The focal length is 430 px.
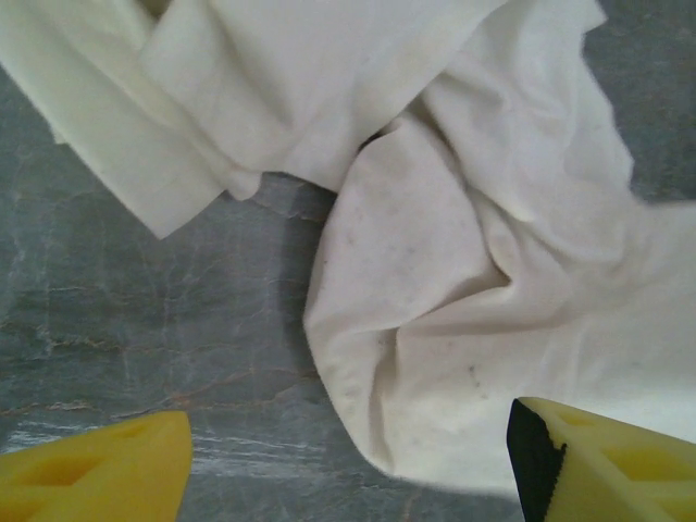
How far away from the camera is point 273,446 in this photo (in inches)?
8.52

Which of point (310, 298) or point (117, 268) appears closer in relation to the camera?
point (117, 268)

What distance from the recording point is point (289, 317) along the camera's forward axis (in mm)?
213

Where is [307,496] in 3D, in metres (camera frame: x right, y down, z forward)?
(-0.019, 0.126, 0.229)

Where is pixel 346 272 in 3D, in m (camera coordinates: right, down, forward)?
(0.002, 0.005, 0.199)

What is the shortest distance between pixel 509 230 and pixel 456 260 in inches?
1.43

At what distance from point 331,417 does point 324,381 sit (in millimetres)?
35

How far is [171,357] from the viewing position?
18.9cm

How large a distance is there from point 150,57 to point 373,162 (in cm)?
11.1

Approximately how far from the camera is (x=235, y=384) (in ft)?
0.67

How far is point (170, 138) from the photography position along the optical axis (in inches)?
7.05

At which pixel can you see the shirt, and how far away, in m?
(479,283), 0.220 m

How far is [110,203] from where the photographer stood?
0.564ft

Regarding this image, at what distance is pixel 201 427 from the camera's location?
0.20 meters

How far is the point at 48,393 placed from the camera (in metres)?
0.17

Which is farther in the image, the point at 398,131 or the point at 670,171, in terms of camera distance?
the point at 670,171

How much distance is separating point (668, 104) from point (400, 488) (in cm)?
37.1
